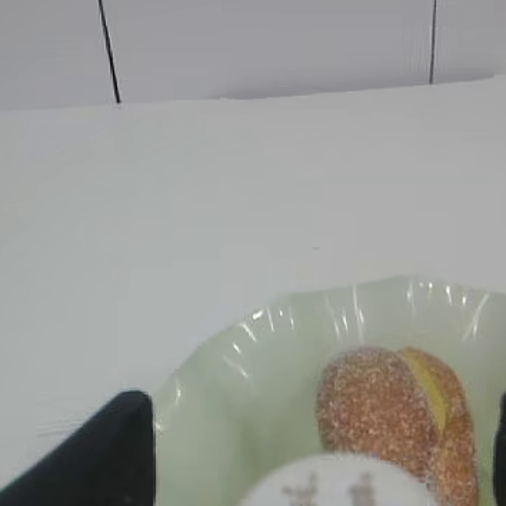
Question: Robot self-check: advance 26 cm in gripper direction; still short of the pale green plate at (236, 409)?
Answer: No.

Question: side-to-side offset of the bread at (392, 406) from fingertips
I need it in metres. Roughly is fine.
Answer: Right 0.03 m.

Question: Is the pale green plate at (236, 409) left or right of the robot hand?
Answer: Left.

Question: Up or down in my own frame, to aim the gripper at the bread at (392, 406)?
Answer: Down.

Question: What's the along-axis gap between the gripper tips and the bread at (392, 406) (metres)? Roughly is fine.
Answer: 0.13 m.

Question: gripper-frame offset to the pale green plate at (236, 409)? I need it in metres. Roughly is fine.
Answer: Left 0.04 m, down 0.11 m, forward 0.17 m.

